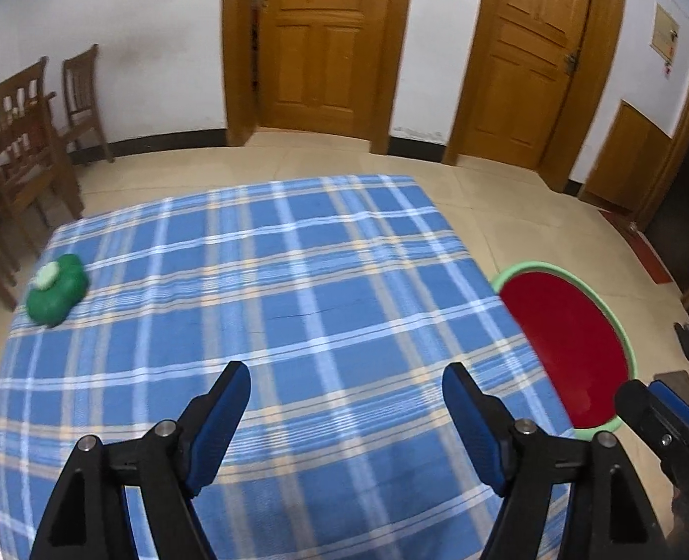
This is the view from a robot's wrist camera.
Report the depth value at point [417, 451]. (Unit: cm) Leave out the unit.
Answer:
18.3
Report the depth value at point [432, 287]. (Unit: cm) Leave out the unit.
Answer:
28.7
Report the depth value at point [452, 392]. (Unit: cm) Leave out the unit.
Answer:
10.2
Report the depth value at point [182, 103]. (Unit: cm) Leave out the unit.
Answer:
147.6
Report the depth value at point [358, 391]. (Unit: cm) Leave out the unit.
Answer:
21.2
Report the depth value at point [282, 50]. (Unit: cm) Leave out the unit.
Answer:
150.5
